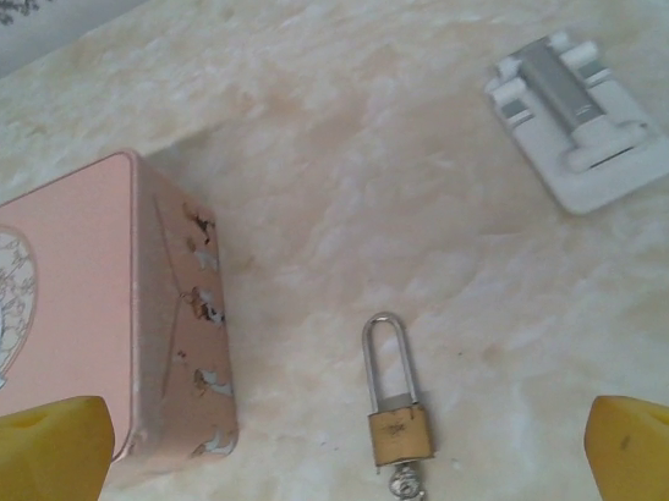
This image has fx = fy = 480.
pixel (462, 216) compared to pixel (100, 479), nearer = pixel (100, 479)
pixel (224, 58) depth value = 42.2 cm
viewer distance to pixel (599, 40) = 29.8 cm
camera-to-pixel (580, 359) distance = 23.7 cm
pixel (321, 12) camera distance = 40.0 cm
